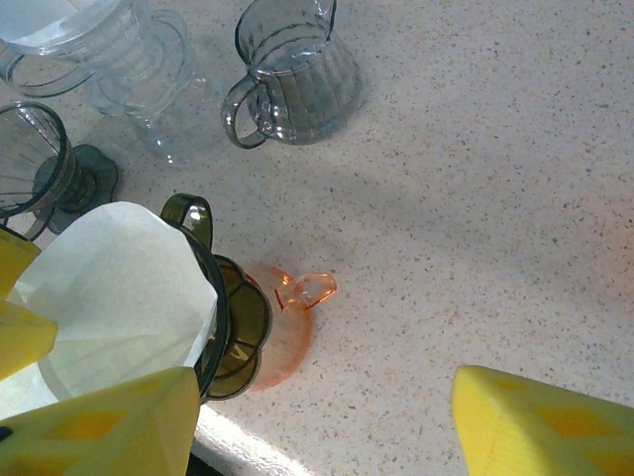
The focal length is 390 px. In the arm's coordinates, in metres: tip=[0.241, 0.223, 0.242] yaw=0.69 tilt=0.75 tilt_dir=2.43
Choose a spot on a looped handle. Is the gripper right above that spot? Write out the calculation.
Looped handle: at (77, 76)
Going straight down, the gripper lands at: (369, 362)
Offset right in the image ≈ -0.181 m
Offset up in the image ≈ 0.187 m
Image right, in the arm's axes = (cos(yaw), sin(yaw)) = (cos(0.69), sin(0.69)) = (0.771, 0.637)
Image up, in the arm's axes = (-sin(yaw), cos(yaw)) = (-0.637, 0.771)
Move = offset right * image right + offset up * image up = -0.181 * (0.771, 0.637) + 0.187 * (-0.637, 0.771) = (-0.259, 0.029) m
Target = tip + move = (0.241, 0.223) + (-0.259, 0.029) = (-0.018, 0.252) m
Length of the move = sqrt((-0.259)^2 + 0.029^2) = 0.261 m
Lined up (within 0.02 m)? 0.261 >= 0.02, so no
